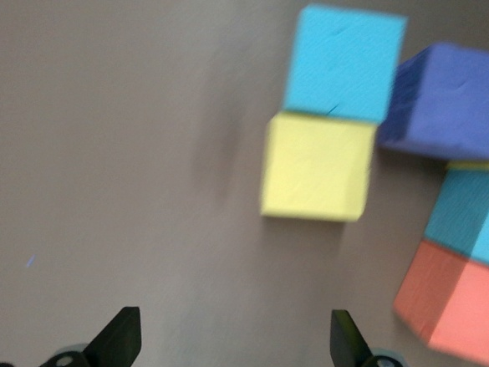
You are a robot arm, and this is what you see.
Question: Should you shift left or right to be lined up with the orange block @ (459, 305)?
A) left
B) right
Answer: B) right

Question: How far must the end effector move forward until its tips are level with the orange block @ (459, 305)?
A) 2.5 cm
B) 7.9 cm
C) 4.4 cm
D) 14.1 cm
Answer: C) 4.4 cm

